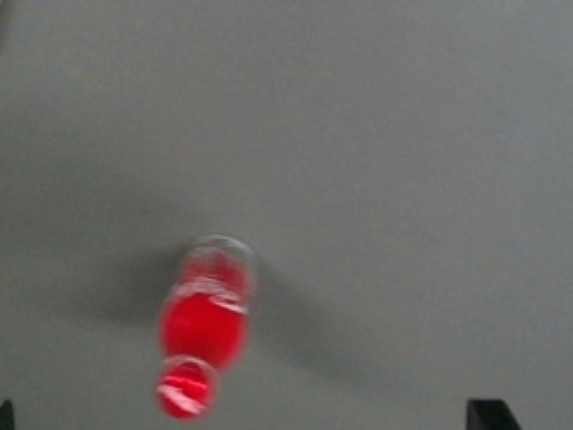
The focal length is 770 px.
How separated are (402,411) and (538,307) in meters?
0.14

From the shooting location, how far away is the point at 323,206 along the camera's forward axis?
22.88 inches

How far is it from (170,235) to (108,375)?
0.13m

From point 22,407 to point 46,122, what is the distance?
238 millimetres

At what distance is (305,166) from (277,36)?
0.321 ft

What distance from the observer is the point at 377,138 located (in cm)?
56.5

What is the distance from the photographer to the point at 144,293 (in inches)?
23.70

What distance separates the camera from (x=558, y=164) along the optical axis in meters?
0.57

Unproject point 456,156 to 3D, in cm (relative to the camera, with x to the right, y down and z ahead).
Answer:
(12.6, -4.4, 57.0)

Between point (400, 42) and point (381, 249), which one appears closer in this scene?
point (400, 42)

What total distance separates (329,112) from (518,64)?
5.55 inches

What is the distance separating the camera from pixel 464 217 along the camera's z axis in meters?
0.58

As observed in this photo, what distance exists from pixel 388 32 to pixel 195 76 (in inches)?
5.60

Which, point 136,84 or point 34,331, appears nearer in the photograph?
point 136,84

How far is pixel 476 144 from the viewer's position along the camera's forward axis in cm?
56.7

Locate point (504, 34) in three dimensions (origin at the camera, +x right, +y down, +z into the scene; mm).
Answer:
(156, -130, 542)

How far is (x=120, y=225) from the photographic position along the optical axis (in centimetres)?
58.5

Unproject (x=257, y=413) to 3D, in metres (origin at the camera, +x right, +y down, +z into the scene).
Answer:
(-0.023, 0.159, 0.635)

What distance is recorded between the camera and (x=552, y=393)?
2.071 ft

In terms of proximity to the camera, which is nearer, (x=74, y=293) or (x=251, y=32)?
(x=251, y=32)

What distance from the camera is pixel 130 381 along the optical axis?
626mm
